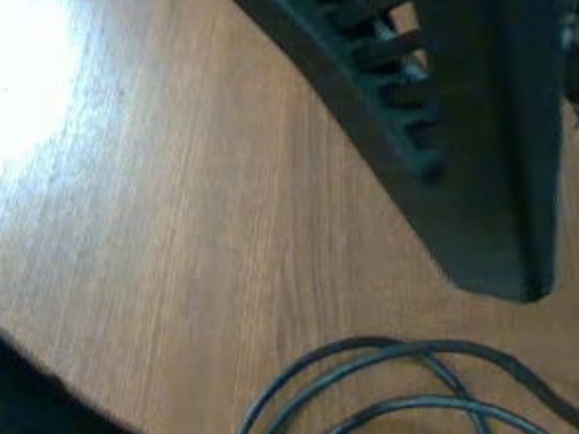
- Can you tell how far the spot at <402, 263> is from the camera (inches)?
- 14.4 in or so.
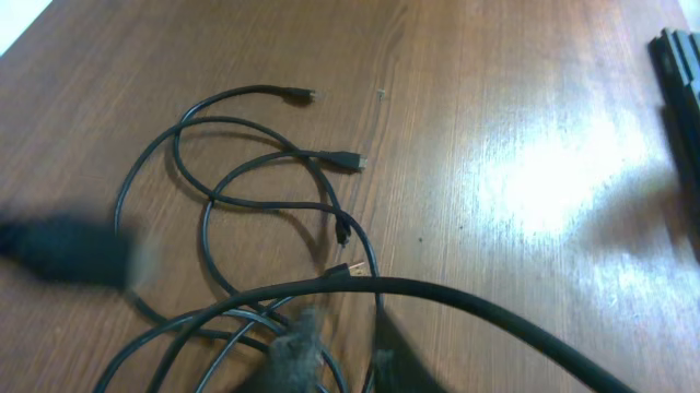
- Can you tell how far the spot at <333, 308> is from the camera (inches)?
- 11.1 in or so.
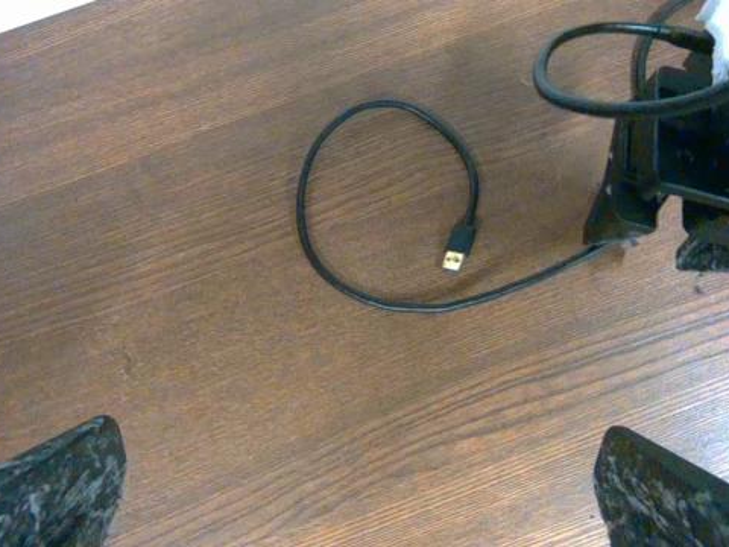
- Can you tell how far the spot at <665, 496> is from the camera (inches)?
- 3.0 in or so.
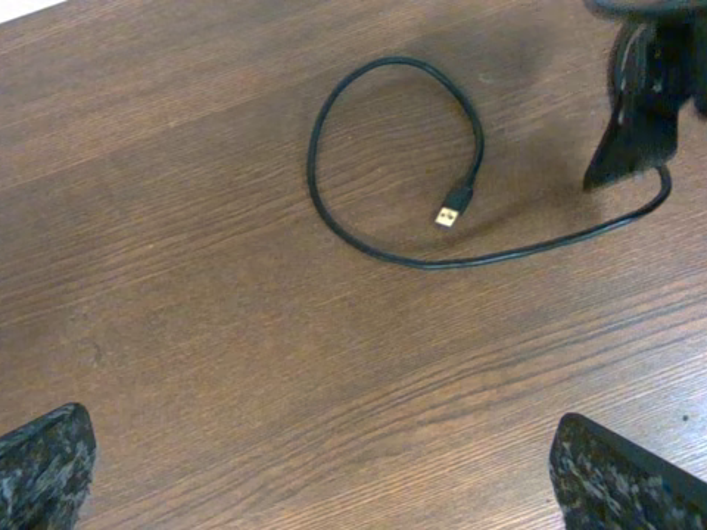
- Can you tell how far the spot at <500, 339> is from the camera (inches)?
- 12.7 in or so.
